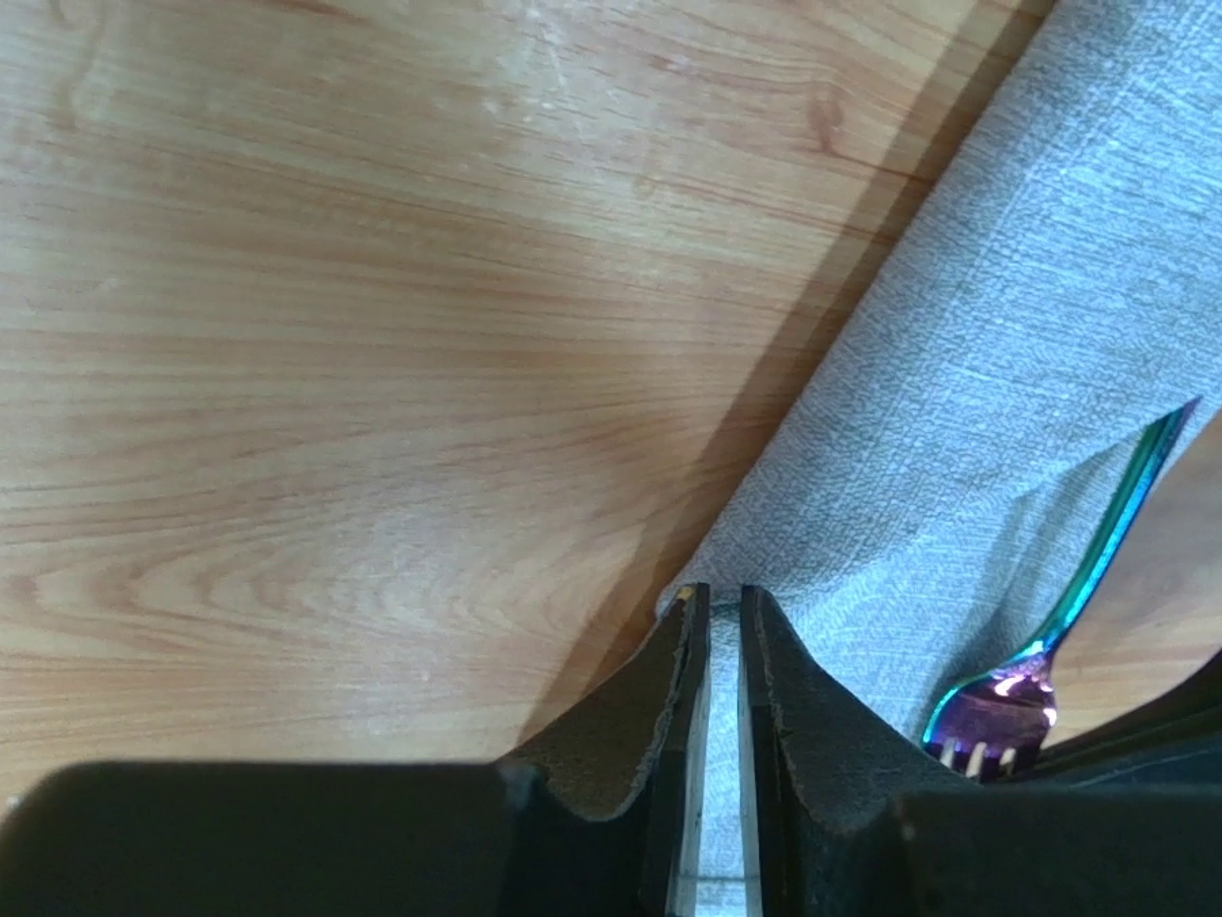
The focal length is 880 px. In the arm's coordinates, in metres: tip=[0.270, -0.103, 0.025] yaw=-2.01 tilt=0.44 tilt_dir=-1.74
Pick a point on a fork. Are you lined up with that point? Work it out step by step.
Fork: at (1073, 591)
Where the gripper would land: (688, 546)
Error right in the picture ≈ 0.079 m
Error up in the picture ≈ -0.027 m
Picture right, in the arm's axes = (cos(yaw), sin(yaw)) = (cos(-2.01), sin(-2.01)) = (-0.425, -0.905)
Picture up, in the arm's axes = (-sin(yaw), cos(yaw)) = (0.905, -0.425)
Move = error right × picture right + error up × picture up = 0.079 × (-0.425, -0.905) + (-0.027) × (0.905, -0.425) = (-0.058, -0.060) m
Goal = tip + move = (0.270, -0.103) + (-0.058, -0.060) = (0.212, -0.163) m
Distance to move = √((-0.058)² + (-0.060)²) = 0.083 m
Lined up (within 0.02 m)? 0.083 ≥ 0.02, so no
